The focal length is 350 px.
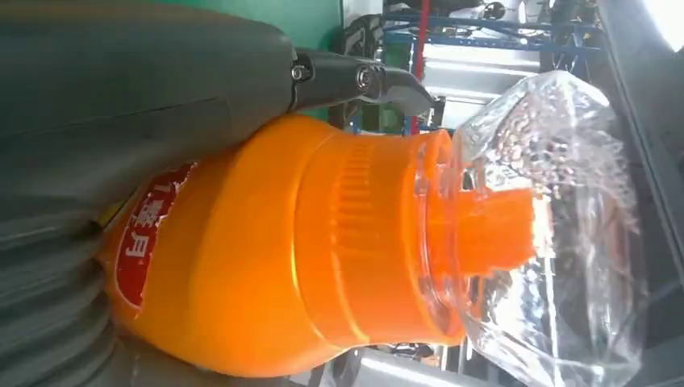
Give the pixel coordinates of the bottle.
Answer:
(283,243)

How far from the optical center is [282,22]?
23.08 inches
